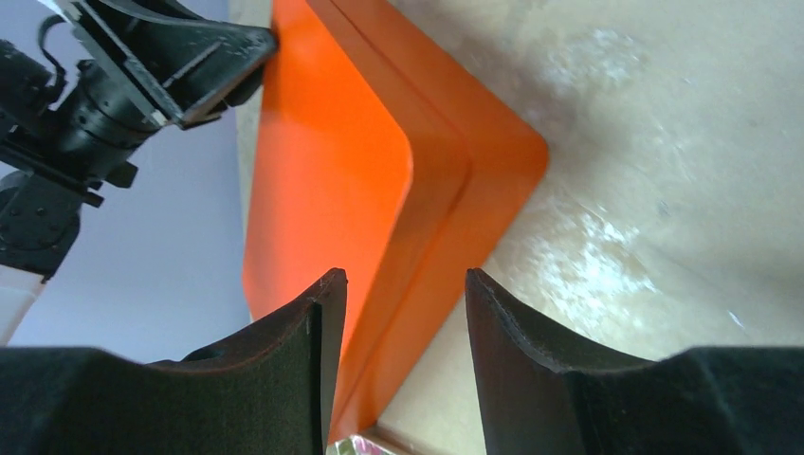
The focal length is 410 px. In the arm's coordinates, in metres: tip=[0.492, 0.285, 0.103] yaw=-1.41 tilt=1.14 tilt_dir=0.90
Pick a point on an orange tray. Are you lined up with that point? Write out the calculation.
Orange tray: pixel (400, 166)
Where the gripper would land if it went straight down: (549, 250)
Gap right in the picture ≈ -0.010 m
Gap up in the picture ≈ 0.039 m
Picture right, in the arm's axes = (cos(yaw), sin(yaw)) = (cos(-1.41), sin(-1.41)) = (0.160, -0.987)
Picture up, in the arm's axes = (-sin(yaw), cos(yaw)) = (0.987, 0.160)
Move = gap right * picture right + gap up * picture up = -0.010 * (0.160, -0.987) + 0.039 * (0.987, 0.160) = (0.037, 0.016) m
Target = tip + move = (0.492, 0.285) + (0.037, 0.016) = (0.529, 0.301) m
Distance to move = sqrt(0.037^2 + 0.016^2) = 0.040 m
Lined up (within 0.02 m)? 0.040 >= 0.02, so no
